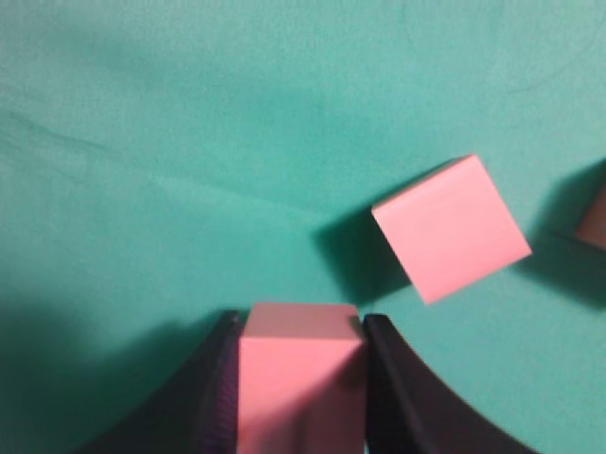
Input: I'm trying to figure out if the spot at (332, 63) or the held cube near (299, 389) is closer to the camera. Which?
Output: The held cube near (299, 389) is nearer.
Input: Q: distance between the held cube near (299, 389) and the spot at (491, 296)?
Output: Somewhere around 79 mm.
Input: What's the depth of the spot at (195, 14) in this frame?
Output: 163 mm or so.
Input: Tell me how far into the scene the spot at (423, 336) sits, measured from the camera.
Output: Roughly 157 mm from the viewpoint.
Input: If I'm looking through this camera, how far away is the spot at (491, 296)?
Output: Maybe 152 mm.
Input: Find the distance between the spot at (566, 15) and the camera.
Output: Its depth is about 142 mm.
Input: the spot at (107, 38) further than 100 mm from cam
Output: Yes.
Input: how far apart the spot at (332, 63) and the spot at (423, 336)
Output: Looks like 96 mm.
